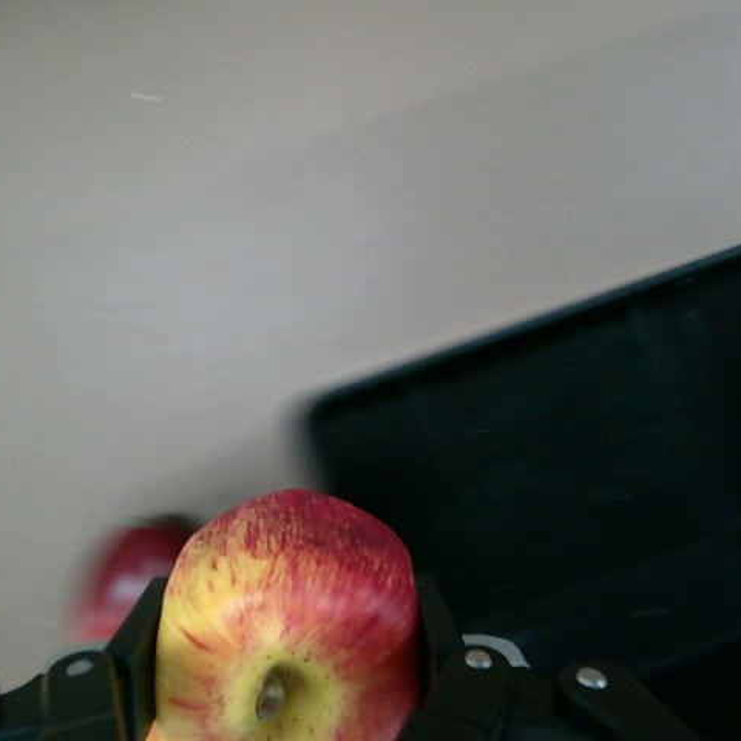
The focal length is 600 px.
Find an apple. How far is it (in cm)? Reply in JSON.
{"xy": [289, 625], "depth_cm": 13.0}
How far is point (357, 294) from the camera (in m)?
0.343
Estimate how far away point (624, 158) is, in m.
0.352
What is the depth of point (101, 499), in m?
0.335
